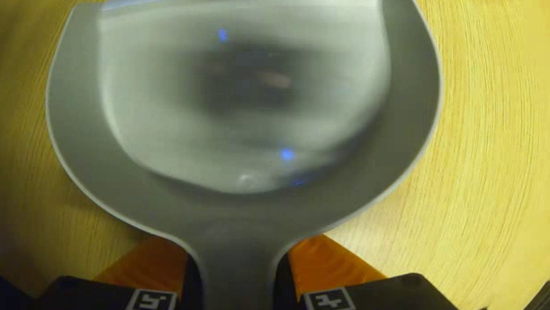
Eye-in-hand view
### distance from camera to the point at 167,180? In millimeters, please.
149 millimeters.

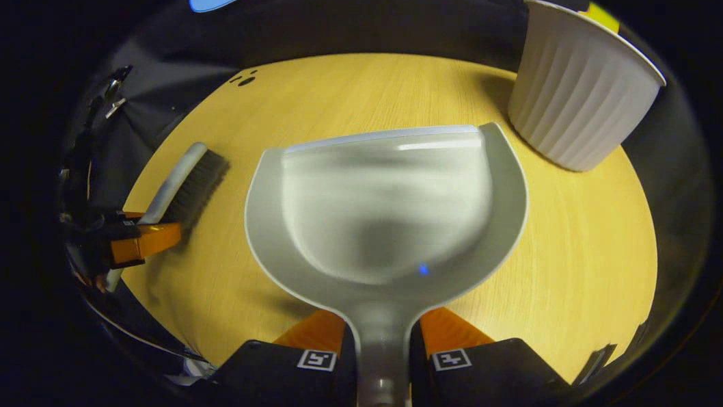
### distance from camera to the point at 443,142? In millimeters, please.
156 millimeters.

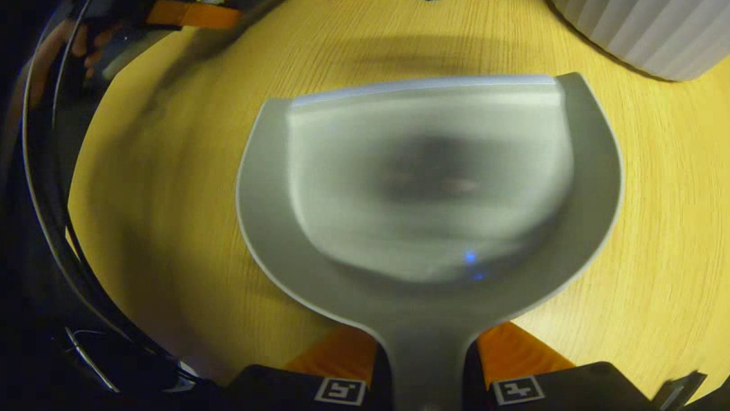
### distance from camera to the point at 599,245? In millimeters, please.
91 millimeters.

